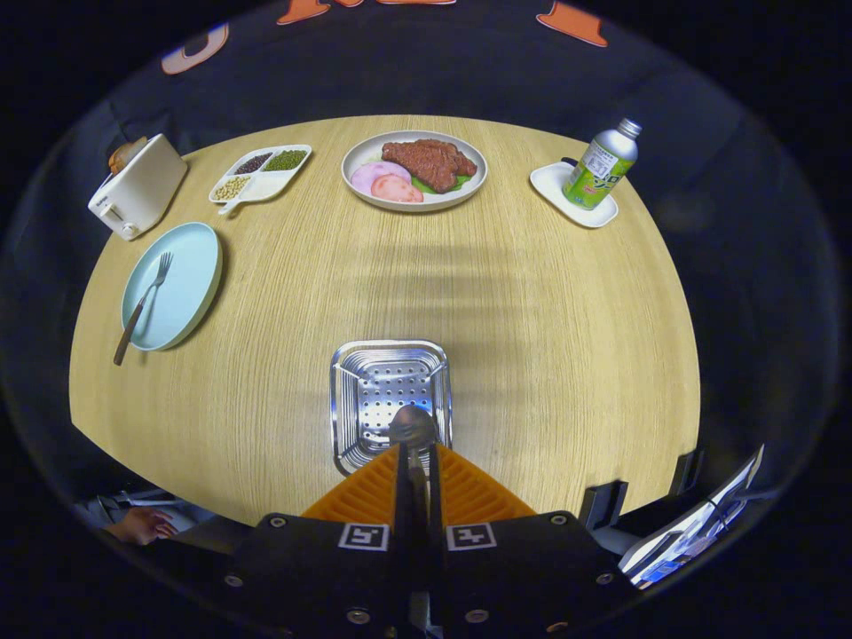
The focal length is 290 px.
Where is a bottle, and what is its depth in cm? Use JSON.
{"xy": [600, 164], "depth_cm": 25.9}
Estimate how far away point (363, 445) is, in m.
0.25
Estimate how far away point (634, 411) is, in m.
0.27
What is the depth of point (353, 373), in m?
0.26
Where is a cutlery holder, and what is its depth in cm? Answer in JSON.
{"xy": [390, 390], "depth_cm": 26.3}
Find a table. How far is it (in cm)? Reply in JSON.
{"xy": [554, 355], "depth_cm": 28.6}
